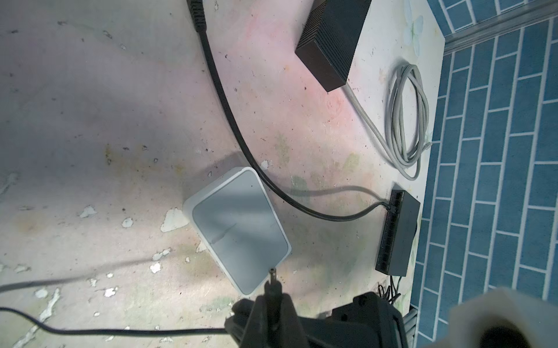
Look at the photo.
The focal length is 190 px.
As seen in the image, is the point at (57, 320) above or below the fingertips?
below

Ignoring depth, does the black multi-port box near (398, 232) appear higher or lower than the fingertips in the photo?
higher

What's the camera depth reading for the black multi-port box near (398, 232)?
approx. 15.3 inches

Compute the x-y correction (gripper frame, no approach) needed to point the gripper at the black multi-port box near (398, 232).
10.1 inches to the right and 6.3 inches down

